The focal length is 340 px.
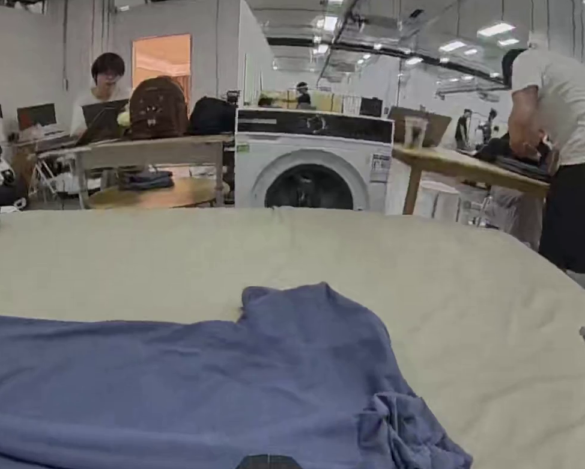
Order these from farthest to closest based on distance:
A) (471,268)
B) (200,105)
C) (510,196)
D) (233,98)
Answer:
1. (233,98)
2. (510,196)
3. (200,105)
4. (471,268)

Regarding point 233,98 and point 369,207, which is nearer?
point 369,207

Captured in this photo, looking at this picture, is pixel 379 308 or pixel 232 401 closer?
pixel 232 401

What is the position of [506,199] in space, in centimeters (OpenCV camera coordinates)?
(145.7, -30.2, 208.3)

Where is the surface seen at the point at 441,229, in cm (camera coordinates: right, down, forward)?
(40.7, -2.7, 88.9)

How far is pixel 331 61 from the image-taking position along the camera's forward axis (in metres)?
7.137

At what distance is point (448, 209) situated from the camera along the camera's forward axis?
2.404 metres

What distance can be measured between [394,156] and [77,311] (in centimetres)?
118.3

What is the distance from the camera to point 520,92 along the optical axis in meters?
1.200

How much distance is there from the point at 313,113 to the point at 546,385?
1.112 m

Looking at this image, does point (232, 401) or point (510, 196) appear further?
point (510, 196)

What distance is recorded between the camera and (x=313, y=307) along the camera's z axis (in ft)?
1.242

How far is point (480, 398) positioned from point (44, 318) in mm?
550

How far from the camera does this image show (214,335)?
0.348 meters

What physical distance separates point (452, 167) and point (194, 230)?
99.4cm

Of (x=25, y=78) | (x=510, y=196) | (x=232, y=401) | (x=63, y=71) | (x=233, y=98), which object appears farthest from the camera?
(x=63, y=71)

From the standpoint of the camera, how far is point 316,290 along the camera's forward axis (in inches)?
15.79

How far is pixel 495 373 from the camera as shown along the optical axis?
33.9 cm

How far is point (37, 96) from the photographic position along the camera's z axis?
4.233m

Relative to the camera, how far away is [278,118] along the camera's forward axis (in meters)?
1.225

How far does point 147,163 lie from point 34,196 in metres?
3.273

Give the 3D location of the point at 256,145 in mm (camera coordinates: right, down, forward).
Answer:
(-128, -336, 1257)

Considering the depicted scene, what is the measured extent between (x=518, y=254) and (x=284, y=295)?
713 mm
